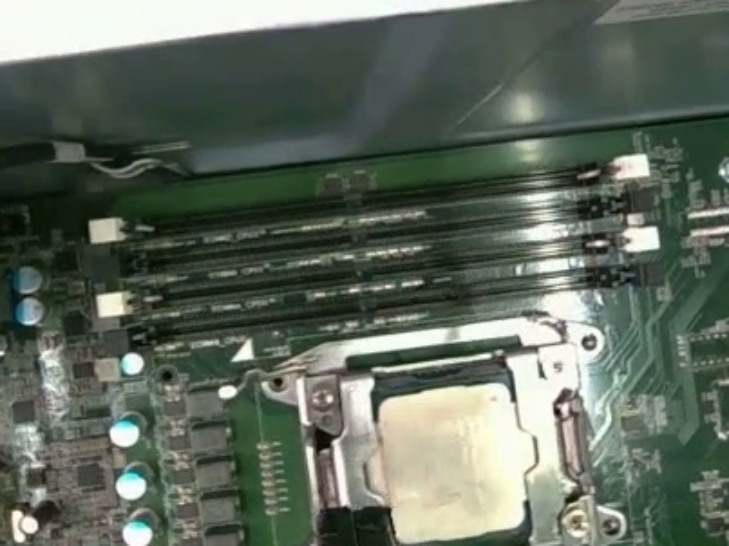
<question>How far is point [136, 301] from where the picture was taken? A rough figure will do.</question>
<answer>approximately 20cm</answer>
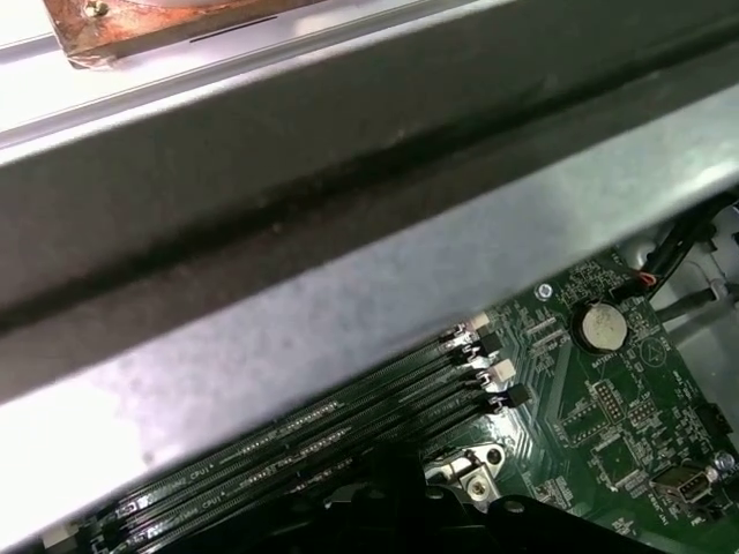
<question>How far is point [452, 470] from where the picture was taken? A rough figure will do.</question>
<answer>approximately 17cm</answer>
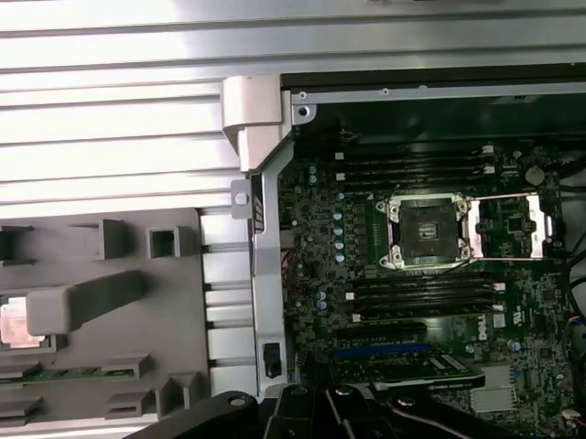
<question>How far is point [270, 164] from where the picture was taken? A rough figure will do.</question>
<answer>approximately 23cm</answer>
